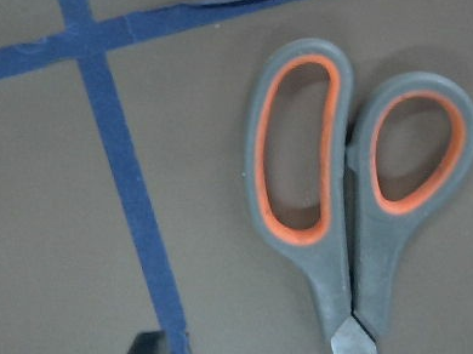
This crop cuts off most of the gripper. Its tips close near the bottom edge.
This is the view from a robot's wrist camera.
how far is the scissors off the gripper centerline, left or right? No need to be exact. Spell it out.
Right by eleven millimetres.
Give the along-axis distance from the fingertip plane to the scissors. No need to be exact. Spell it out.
Thirty-nine millimetres.
